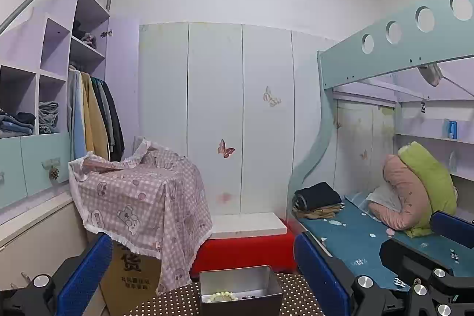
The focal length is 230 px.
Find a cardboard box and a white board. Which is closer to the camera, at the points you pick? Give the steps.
Cardboard box: pixel (131, 277), depth: about 101.0 cm
White board: pixel (248, 224), depth: about 154.5 cm
Comparison: 101.0 < 154.5
Answer: cardboard box
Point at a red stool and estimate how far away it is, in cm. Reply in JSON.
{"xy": [241, 251], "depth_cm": 139.8}
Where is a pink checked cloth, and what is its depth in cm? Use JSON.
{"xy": [145, 196], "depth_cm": 89.3}
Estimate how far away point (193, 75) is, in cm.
155.0
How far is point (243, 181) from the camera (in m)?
1.700
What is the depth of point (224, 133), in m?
1.632
